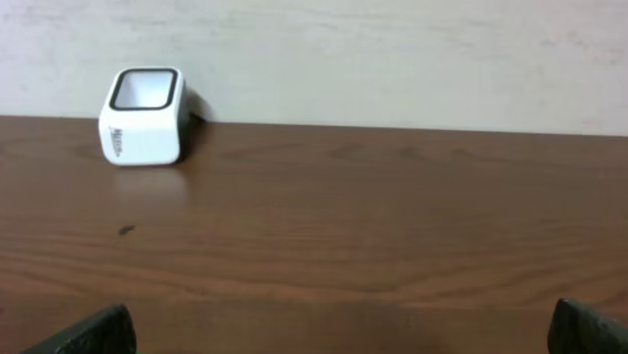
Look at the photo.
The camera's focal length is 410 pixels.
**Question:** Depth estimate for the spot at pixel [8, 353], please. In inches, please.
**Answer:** Roughly 11.0 inches

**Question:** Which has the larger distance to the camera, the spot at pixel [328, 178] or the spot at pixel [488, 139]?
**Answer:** The spot at pixel [488, 139]

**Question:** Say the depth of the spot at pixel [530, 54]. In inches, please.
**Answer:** Roughly 21.4 inches

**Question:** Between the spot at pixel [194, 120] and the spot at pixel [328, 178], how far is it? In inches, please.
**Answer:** Roughly 10.0 inches

